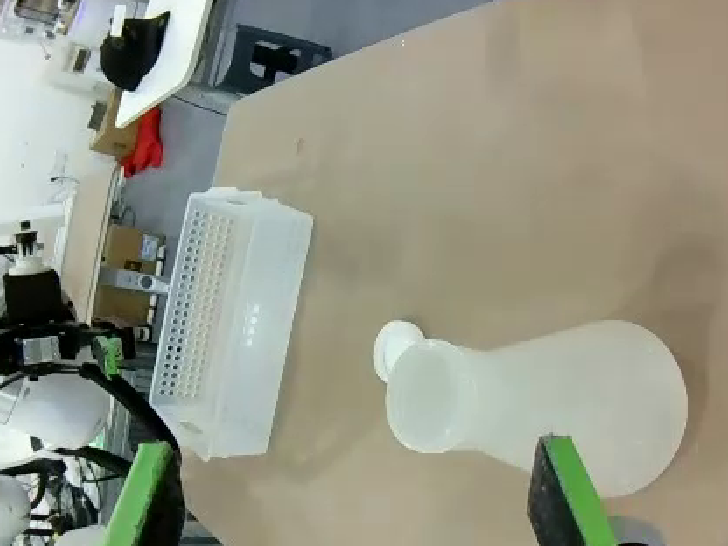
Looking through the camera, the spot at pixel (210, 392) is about 792mm away.
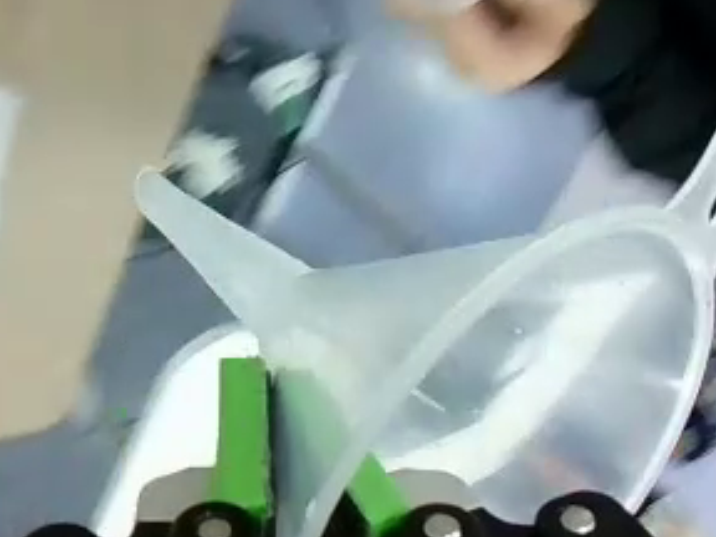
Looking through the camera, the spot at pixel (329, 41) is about 1944mm away.
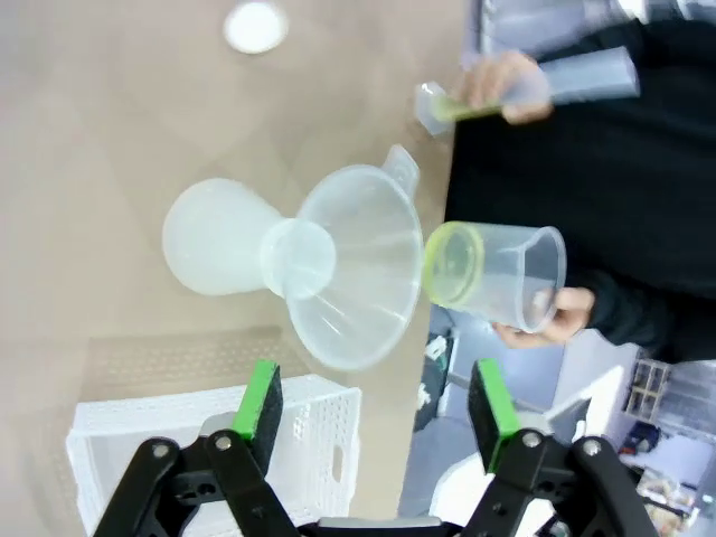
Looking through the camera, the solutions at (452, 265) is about 383mm away.
